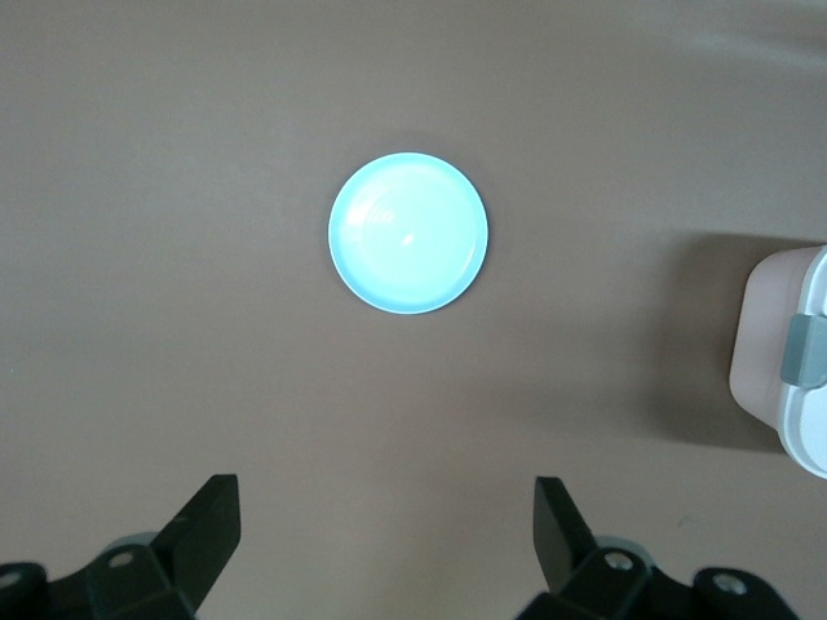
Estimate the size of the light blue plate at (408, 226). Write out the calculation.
True span ≈ 18.5 cm
Edge pixels: (408, 153), (408, 313)
Span in the image = 313 - 153 = 160 px
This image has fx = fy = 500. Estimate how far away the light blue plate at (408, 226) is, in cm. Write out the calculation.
Depth = focal length · true span / span in the image = 500 · 18.5 / 160 = 57.8 cm
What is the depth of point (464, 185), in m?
0.576
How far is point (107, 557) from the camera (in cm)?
10.5
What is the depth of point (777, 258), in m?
0.540
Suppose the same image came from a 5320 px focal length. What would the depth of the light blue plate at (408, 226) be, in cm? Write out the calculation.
Depth = focal length · true span / span in the image = 5320 · 18.5 / 160 = 615.1 cm
